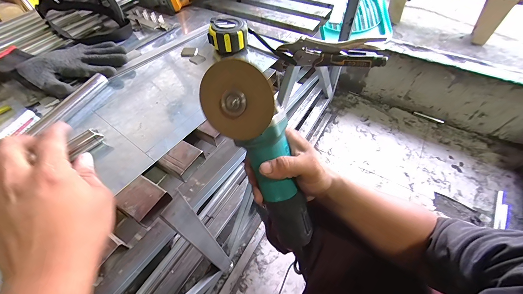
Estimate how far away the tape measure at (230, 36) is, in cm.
48.9
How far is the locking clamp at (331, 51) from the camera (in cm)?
43.9
